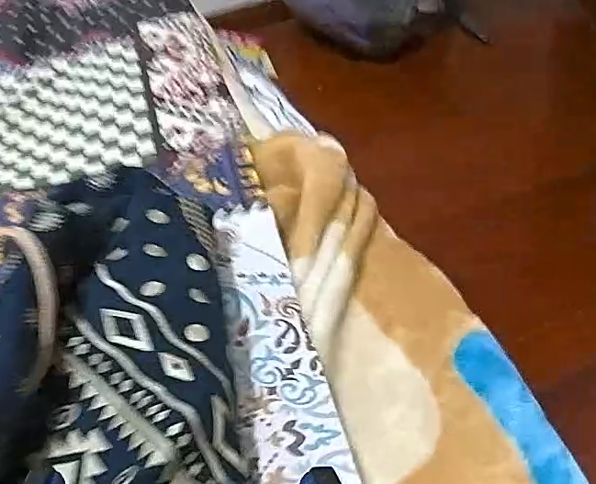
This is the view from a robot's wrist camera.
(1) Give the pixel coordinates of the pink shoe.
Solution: I don't see the pink shoe anywhere in the frame.
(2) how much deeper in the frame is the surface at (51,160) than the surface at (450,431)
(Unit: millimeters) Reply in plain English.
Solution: 214 mm farther.
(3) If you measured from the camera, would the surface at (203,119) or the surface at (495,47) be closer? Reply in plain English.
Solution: I'd say the surface at (203,119).
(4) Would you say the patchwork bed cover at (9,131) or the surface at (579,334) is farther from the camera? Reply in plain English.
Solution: The surface at (579,334), it's more distant.
